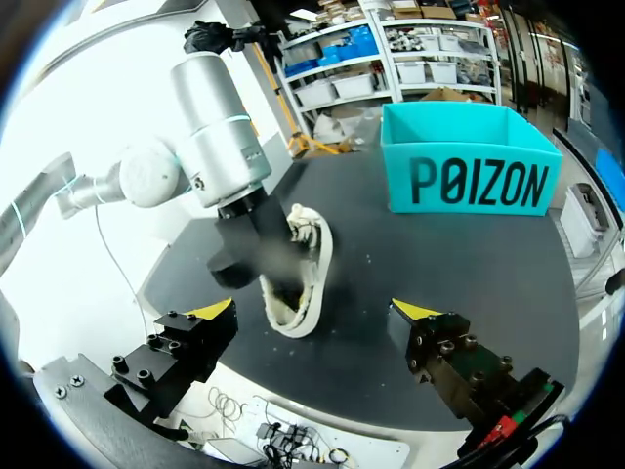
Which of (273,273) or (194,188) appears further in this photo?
(273,273)

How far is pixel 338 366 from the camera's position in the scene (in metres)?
0.247

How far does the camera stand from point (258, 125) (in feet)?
6.815

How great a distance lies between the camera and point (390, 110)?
48.2cm

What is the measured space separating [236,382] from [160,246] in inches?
43.76

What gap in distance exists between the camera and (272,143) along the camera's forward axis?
25.11 inches

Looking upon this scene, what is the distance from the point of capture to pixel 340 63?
5.188 ft

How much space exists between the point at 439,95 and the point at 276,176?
163.2 centimetres

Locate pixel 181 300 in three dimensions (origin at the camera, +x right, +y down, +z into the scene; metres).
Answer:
(-0.358, 0.185, 0.450)

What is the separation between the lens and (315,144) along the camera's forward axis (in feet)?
7.116

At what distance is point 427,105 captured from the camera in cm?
42.5

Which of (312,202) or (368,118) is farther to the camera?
(368,118)

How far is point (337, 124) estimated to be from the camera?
2372mm

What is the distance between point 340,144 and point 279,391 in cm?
248.4

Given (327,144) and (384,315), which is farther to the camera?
(327,144)

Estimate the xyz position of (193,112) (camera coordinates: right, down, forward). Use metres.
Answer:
(-0.123, -0.121, 0.159)

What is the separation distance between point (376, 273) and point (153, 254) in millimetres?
1327
